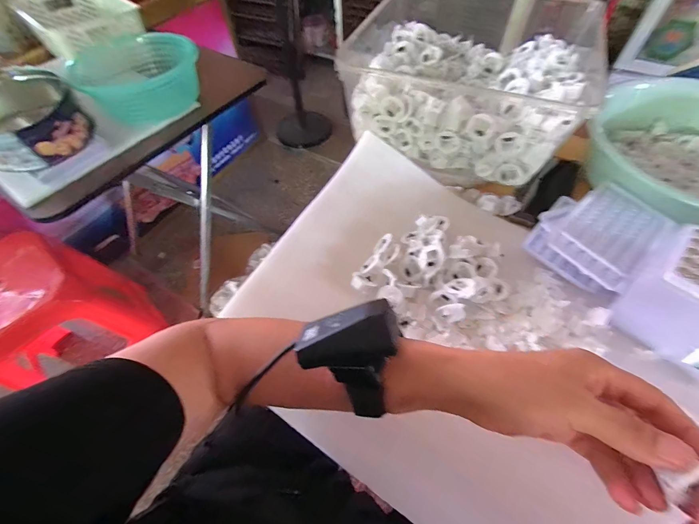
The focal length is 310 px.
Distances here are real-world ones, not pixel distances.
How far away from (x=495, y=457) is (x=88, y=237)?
1.419 m

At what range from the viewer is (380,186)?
48.8 centimetres

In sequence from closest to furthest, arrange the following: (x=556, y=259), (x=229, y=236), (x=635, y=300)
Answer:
(x=635, y=300)
(x=556, y=259)
(x=229, y=236)

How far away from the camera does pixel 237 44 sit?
4.848 ft

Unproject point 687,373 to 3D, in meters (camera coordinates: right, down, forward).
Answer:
(0.343, 0.113, 0.314)

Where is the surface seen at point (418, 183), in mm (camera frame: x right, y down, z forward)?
(115, -130, 514)

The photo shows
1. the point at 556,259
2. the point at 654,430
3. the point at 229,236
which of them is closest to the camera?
the point at 654,430

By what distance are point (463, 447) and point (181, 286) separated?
3.864ft

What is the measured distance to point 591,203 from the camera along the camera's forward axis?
1.311ft

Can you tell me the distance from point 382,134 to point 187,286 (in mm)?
1070

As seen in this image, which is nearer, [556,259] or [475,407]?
[475,407]

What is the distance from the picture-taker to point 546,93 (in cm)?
36.5

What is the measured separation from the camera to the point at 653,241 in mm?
378

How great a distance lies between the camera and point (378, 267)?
1.279 ft

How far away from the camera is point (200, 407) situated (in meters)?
0.239

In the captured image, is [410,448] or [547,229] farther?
[547,229]

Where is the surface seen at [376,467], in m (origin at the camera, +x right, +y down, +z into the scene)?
(0.028, 0.217, 0.326)

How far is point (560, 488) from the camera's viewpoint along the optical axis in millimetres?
282

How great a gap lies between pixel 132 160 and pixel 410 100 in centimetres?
58.4

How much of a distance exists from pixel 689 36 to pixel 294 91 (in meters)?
1.667

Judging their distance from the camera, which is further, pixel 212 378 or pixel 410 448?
pixel 410 448

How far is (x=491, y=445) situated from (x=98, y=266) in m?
0.996

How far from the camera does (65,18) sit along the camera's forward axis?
0.827 meters
